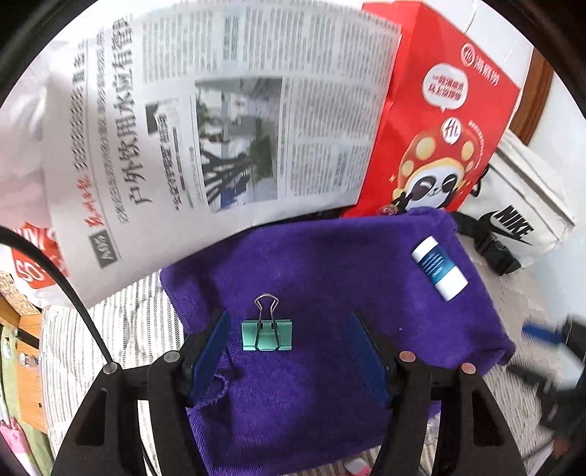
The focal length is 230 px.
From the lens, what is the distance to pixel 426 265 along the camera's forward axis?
8.95 inches

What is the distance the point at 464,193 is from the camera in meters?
0.27

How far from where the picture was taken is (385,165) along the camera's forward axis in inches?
7.91

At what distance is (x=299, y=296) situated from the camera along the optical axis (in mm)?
209

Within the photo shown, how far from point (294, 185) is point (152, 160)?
0.12 m

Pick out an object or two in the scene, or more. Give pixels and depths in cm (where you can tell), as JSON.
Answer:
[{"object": "mint-green metal binder clip", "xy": [266, 335], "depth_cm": 17.3}, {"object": "black logo", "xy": [513, 223]}, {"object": "blue label", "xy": [440, 267], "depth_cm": 21.3}, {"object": "printed newspaper sheet", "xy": [220, 128], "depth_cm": 13.4}, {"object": "purple terry-cloth towel", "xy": [311, 330], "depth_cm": 19.2}, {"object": "panda cartoon", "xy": [440, 128], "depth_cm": 16.9}]

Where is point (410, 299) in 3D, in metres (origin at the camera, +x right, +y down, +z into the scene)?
(0.133, 0.049, 0.217)

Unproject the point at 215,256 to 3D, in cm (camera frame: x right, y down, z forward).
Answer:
(-6.9, 0.2, 20.1)

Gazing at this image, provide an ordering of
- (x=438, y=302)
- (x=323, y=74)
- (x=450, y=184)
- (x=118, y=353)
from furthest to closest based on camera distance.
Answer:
(x=450, y=184), (x=438, y=302), (x=118, y=353), (x=323, y=74)

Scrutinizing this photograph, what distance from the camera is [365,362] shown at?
0.08 m

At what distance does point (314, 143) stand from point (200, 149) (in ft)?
0.29

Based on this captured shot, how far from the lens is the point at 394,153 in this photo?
19.0cm

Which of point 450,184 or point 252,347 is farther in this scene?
point 450,184

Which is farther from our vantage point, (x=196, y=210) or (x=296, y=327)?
(x=296, y=327)

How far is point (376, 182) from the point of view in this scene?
0.22 meters

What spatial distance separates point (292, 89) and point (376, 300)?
0.20m

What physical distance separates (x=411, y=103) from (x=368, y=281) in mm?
185

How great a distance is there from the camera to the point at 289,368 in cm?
17.0
